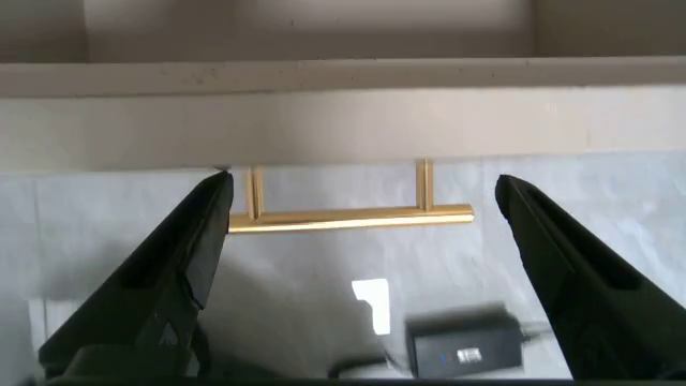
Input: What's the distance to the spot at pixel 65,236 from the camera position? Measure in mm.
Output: That's 660 millimeters.
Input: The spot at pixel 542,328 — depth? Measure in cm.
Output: Close to 64.3 centimeters.
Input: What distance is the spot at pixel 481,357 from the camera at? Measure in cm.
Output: Close to 61.7 centimeters.
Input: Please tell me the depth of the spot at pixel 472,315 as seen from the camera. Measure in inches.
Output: Somewhere near 24.9 inches.
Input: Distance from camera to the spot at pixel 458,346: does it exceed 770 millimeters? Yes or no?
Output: No
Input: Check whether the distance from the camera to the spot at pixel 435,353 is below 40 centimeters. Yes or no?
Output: No
